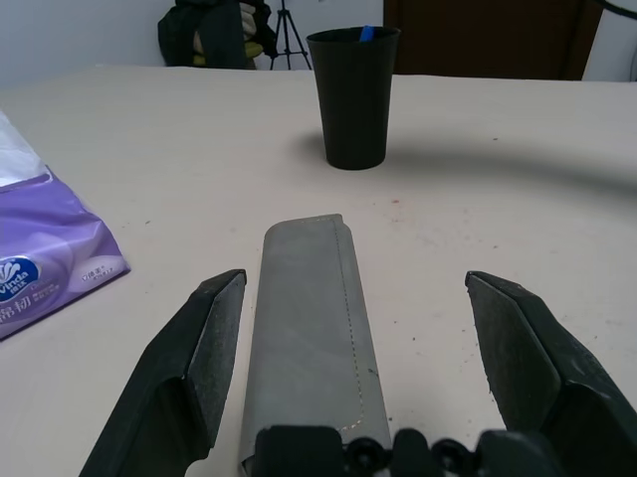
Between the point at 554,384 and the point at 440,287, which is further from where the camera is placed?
the point at 440,287

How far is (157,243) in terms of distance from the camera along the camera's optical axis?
0.984 ft

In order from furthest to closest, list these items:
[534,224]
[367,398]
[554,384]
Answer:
[534,224] > [367,398] > [554,384]

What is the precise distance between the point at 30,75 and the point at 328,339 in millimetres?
1495

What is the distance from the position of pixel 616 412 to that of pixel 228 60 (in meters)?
1.657

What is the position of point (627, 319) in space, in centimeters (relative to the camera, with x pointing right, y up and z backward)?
(16.2, -4.0, -20.2)

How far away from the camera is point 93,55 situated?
1.373 metres

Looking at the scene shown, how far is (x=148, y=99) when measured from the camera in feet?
2.192

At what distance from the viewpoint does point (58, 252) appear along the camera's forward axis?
0.229 metres

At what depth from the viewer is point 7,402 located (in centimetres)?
19.3

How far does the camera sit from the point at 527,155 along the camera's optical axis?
0.369m

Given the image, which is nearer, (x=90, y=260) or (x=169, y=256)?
(x=90, y=260)

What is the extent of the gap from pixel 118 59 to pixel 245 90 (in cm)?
111.8

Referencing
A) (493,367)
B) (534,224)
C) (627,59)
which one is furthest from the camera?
(627,59)

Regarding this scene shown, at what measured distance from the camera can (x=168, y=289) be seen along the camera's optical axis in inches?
10.06

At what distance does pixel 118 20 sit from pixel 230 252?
5.161ft

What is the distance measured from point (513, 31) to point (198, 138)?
1.715 metres

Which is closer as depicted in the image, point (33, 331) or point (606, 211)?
point (33, 331)

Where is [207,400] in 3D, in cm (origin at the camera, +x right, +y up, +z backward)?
(-2.4, -3.5, -8.5)

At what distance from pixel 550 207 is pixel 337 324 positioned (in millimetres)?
212

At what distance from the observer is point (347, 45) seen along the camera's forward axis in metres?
0.302

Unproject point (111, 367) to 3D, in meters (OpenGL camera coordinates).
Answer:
(-0.111, -0.067, -0.207)

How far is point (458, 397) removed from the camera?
17.6cm
